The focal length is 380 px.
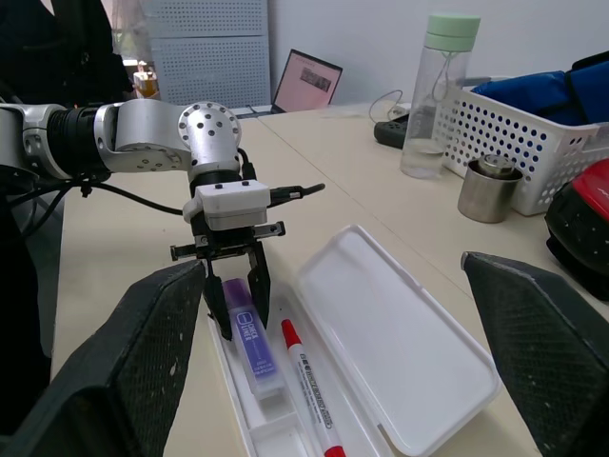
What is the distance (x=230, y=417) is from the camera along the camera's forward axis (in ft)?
0.889

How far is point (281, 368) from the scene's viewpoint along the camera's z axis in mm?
301

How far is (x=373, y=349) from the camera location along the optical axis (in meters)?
0.289

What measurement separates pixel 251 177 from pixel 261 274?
3.51 inches

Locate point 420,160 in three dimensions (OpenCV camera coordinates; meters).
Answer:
(0.187, -0.110, 0.586)

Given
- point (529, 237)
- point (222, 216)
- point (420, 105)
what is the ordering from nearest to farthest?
point (222, 216) → point (529, 237) → point (420, 105)

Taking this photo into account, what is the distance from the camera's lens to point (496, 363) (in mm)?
87

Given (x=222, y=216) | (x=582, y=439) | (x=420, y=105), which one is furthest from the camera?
(x=420, y=105)

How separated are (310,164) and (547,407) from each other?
1.944ft

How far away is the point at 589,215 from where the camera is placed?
1.191 ft

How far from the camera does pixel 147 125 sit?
30.8 cm

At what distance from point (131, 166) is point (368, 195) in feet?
1.105

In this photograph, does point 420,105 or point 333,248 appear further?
point 420,105

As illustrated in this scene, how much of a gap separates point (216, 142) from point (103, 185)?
142 mm

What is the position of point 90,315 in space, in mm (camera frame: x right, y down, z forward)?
(-198, 80, 345)

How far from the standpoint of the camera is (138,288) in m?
0.076

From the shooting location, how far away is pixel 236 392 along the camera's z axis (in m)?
0.283

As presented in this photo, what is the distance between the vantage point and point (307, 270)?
0.371 meters

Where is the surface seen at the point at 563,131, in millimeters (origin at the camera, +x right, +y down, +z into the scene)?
(309, -117, 434)

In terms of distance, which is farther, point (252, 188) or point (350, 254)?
point (350, 254)

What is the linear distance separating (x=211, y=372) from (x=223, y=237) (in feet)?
0.360

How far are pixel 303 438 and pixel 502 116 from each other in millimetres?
484

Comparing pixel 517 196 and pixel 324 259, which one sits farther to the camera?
pixel 517 196
